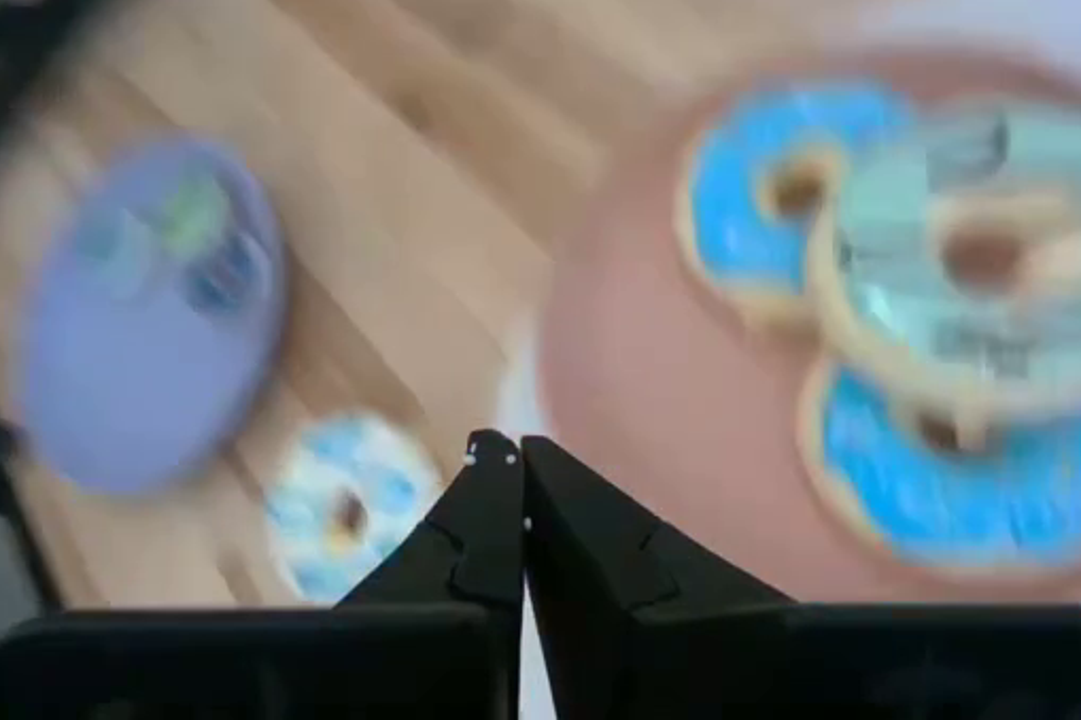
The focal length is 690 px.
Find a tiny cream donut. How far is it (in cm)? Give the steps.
Pixel: (353, 493)
Edge pixels: (276, 564), (405, 435)
Span in pixels = √((405 − 276)² + (564 − 435)²) = 182 px
True span ≈ 7.7 cm
Distance from the camera = focal length × true span / span in pixels = 690 × 7.7 / 182 = 29.2 cm
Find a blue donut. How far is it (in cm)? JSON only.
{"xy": [1024, 506], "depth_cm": 17.8}
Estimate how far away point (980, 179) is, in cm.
17.3
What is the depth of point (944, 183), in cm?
17.6
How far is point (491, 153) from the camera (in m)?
0.321
